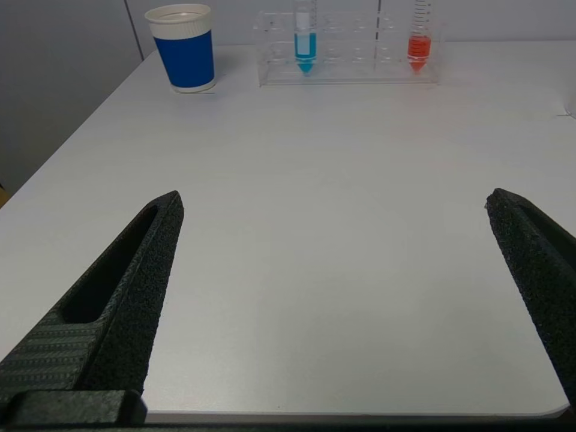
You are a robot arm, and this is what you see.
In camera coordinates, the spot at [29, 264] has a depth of 12.1 inches.
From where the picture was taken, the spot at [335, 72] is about 20.7 inches away.
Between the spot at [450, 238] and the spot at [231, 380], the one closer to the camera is the spot at [231, 380].
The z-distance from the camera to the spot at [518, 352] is 8.7 inches.
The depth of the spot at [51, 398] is 2.5 inches.
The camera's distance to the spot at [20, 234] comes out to 13.2 inches.
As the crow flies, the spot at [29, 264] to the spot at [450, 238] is 12.8 inches.
